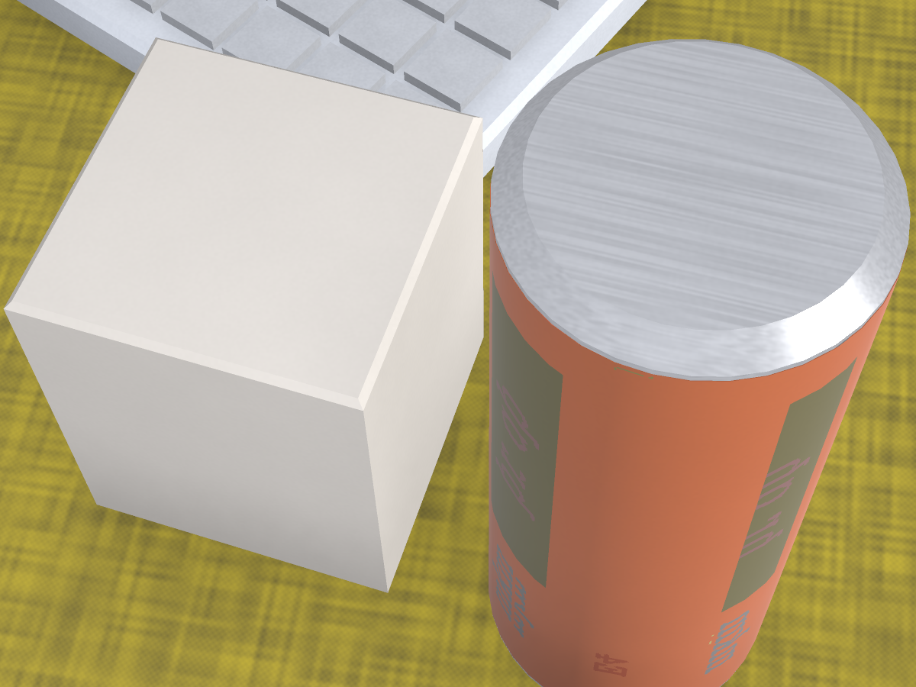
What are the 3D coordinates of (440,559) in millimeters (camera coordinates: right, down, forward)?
(-3, 43, 320)

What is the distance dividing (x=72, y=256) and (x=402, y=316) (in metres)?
0.06

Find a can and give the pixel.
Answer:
(672, 349)

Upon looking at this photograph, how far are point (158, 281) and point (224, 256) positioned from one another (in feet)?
0.04

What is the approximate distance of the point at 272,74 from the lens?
28.6cm

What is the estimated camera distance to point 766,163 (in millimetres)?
202

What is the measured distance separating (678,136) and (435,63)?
0.17 metres

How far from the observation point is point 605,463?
21.5 centimetres

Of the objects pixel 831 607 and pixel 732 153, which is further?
pixel 831 607

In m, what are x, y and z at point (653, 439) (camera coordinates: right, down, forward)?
(0.025, 0.012, 0.205)

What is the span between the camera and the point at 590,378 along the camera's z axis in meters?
0.20

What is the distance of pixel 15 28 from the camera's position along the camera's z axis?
39.5cm

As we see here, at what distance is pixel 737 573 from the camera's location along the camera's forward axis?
24.7 cm

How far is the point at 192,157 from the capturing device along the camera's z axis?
277 mm

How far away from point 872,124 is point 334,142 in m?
0.10

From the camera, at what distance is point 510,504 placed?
0.25m

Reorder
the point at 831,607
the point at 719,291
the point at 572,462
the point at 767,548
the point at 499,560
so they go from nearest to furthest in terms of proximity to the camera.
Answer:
1. the point at 719,291
2. the point at 572,462
3. the point at 767,548
4. the point at 499,560
5. the point at 831,607

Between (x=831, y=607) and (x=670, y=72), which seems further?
(x=831, y=607)
